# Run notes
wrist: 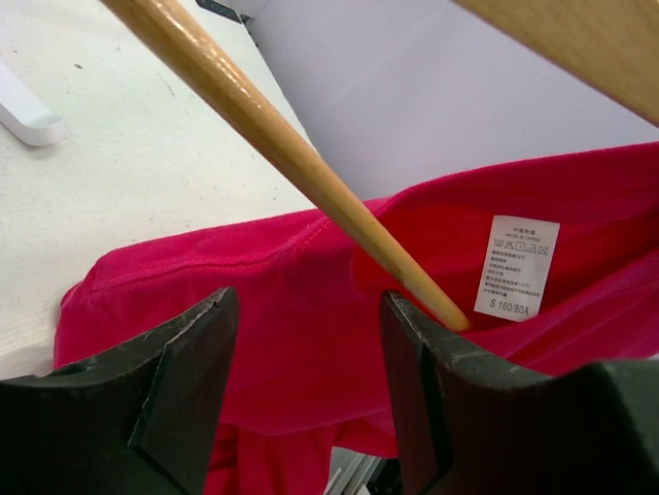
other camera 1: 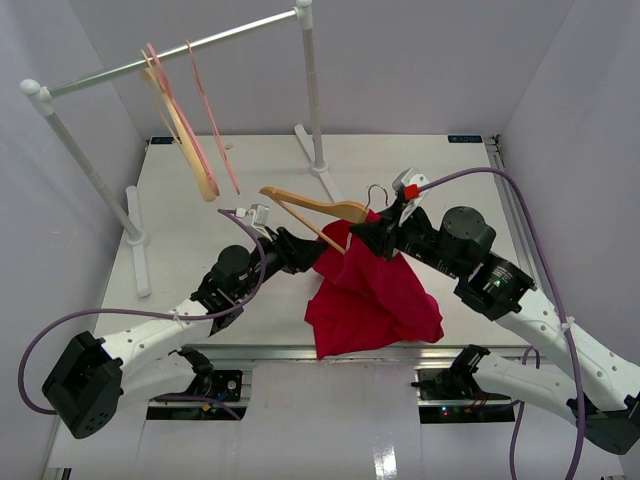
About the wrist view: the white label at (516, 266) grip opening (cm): 2
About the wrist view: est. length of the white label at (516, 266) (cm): 4
